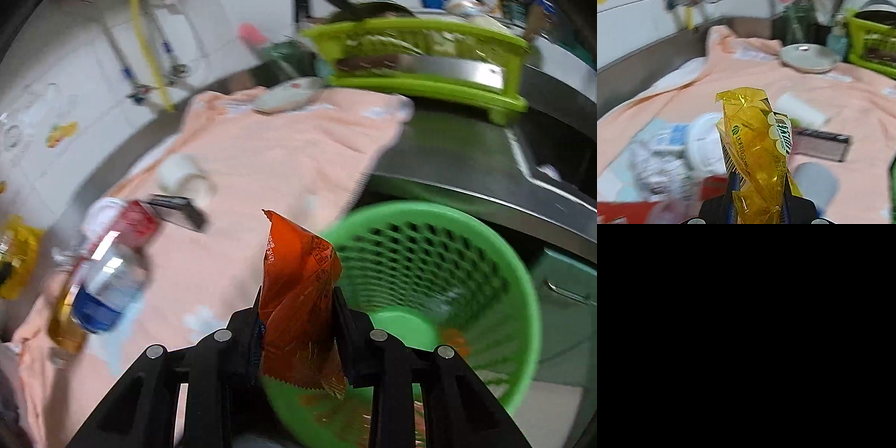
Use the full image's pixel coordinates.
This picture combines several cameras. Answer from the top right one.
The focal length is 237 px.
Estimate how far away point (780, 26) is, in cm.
75.4
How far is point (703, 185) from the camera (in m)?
0.24
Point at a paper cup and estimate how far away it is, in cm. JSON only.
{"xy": [800, 111], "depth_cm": 37.6}
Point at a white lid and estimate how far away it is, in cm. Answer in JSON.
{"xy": [704, 140], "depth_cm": 28.8}
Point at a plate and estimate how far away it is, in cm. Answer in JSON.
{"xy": [809, 56], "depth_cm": 71.3}
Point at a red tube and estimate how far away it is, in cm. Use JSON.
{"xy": [615, 216], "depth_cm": 18.3}
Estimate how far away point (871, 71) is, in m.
0.60
